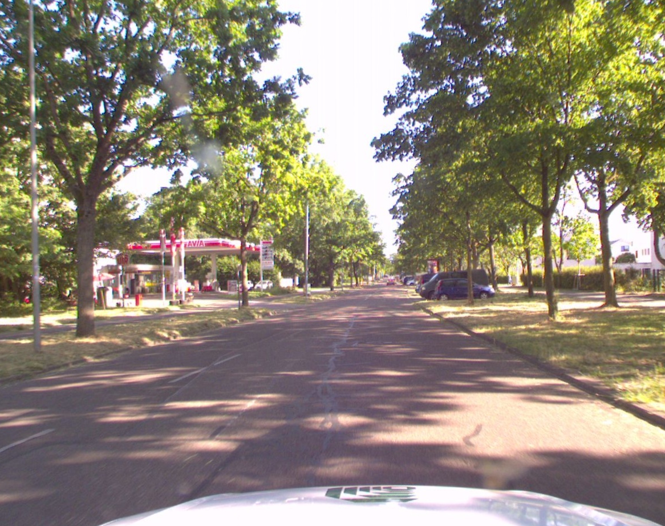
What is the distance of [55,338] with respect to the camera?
16.5 metres

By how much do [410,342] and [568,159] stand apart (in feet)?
24.6

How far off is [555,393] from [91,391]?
698cm

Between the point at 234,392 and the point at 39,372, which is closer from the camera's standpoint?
the point at 234,392

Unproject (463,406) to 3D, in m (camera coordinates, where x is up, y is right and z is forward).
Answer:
(-1.68, 1.58, 6.44)

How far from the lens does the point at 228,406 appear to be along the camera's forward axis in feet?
22.4

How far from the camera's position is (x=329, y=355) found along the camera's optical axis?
1117 cm

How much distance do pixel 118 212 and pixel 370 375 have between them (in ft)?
102

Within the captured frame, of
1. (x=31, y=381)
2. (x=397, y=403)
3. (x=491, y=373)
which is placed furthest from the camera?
(x=31, y=381)

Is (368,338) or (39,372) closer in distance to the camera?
(39,372)

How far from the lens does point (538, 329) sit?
46.8 ft

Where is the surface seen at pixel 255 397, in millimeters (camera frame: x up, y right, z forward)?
(-1730, -975, 7247)

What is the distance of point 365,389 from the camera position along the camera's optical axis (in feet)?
24.6

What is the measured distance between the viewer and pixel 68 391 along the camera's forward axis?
9076mm

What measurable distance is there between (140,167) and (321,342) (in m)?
8.89

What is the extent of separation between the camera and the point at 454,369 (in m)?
9.02

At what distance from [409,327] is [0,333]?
14.4 m

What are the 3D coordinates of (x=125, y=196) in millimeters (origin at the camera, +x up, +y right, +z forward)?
(4113, -12951, 35813)

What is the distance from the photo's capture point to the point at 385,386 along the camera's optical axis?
766 cm

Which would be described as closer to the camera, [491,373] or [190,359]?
[491,373]

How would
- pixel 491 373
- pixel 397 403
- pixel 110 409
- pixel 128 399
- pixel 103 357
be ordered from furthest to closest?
pixel 103 357, pixel 491 373, pixel 128 399, pixel 110 409, pixel 397 403

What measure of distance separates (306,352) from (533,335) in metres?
5.43

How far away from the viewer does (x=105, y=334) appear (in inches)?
683
